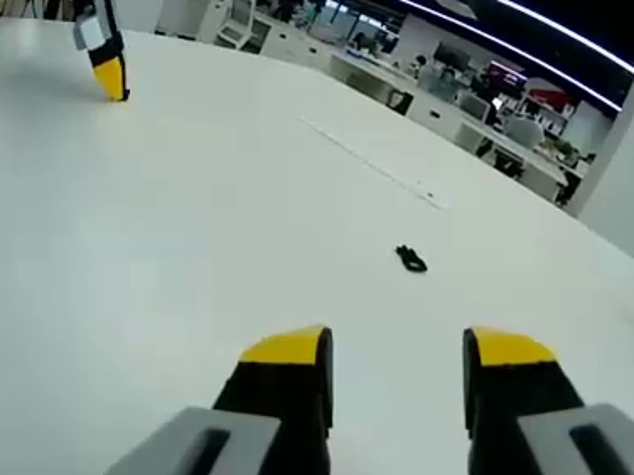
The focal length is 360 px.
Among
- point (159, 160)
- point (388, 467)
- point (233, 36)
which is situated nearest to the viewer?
point (388, 467)

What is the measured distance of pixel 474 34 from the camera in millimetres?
3775

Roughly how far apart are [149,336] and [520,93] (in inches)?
191.14

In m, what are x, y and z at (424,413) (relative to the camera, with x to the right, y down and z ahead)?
(0.053, 0.100, 0.175)

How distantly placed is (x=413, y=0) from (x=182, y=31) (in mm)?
3360

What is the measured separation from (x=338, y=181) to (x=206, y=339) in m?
0.276

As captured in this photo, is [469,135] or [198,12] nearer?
[469,135]

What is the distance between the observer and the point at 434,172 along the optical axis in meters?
0.627

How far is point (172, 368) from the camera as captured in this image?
0.148 metres

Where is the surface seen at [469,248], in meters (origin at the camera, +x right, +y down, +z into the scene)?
(0.178, 0.016, 0.394)

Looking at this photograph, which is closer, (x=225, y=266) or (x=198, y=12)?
(x=225, y=266)

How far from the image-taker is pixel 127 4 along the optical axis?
1.550 m

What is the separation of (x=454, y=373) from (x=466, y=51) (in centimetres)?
484.7

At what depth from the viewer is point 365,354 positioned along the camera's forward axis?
0.661ft

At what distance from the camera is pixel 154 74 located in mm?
451

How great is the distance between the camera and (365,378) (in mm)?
186

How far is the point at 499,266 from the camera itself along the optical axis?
1.235 feet

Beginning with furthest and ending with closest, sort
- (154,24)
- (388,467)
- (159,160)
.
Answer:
(154,24) > (159,160) > (388,467)

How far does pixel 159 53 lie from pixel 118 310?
58.5 cm

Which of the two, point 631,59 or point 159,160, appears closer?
point 159,160

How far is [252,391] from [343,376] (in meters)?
0.113

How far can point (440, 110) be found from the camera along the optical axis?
2.249 metres

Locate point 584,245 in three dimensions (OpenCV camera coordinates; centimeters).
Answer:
(60.5, 4.2, 65.3)
